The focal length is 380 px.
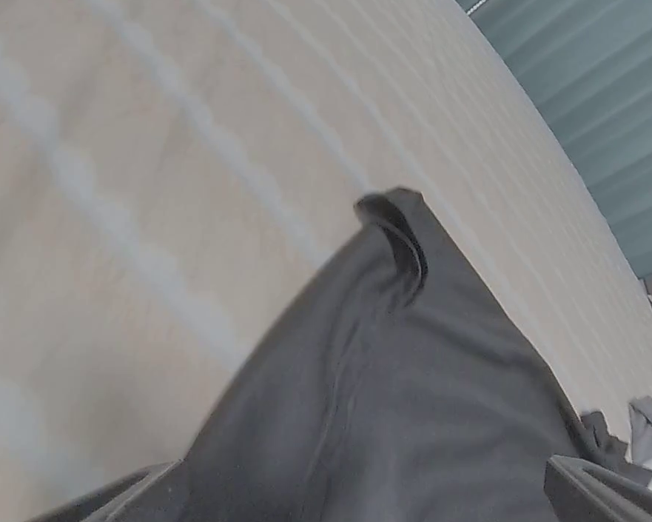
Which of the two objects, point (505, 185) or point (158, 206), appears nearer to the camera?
point (158, 206)

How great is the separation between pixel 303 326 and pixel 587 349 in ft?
1.460

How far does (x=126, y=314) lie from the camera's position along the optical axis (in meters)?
0.135

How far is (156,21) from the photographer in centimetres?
20.1

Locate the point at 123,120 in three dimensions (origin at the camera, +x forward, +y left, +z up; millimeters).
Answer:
(165, 95, 66)

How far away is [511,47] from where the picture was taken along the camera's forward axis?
1140 mm

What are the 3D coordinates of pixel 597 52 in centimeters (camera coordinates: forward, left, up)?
(100.8, -89.1, 71.6)

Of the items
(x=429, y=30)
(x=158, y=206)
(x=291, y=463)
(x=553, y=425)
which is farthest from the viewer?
(x=429, y=30)

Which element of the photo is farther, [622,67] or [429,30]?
[622,67]

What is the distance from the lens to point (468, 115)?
475 mm

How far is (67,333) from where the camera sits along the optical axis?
11.9cm

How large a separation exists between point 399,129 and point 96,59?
238mm

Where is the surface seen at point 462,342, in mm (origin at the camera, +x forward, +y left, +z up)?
(242, -91, -54)

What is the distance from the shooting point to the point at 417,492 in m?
0.172

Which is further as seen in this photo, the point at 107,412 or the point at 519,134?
the point at 519,134

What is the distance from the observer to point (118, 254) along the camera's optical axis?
0.465 ft

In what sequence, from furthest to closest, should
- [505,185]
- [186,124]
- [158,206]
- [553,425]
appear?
1. [505,185]
2. [553,425]
3. [186,124]
4. [158,206]

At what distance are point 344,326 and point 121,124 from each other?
0.467 feet

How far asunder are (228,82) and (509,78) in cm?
92.4

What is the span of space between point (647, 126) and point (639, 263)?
611 millimetres

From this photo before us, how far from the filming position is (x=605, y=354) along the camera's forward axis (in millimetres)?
482

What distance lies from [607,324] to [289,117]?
2.042ft

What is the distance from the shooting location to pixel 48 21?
156 millimetres
